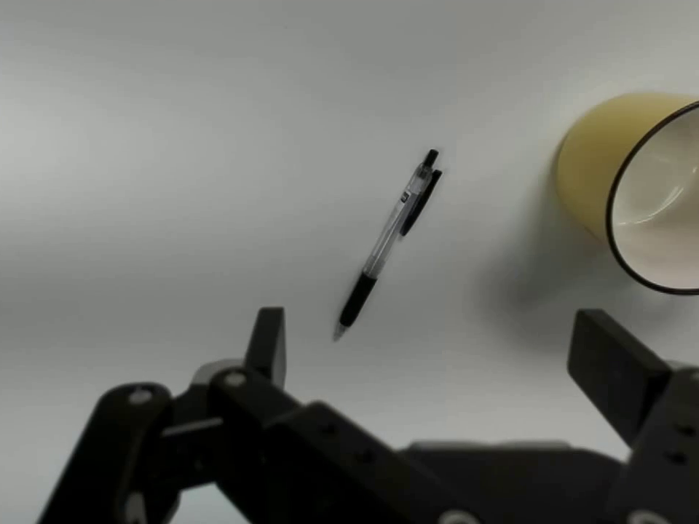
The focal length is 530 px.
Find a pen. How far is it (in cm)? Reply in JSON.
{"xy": [420, 180], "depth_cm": 33.7}
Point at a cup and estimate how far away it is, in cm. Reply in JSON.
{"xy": [676, 162], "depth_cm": 32.4}
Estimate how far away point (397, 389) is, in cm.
40.2
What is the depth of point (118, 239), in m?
0.36
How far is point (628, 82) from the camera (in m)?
0.32
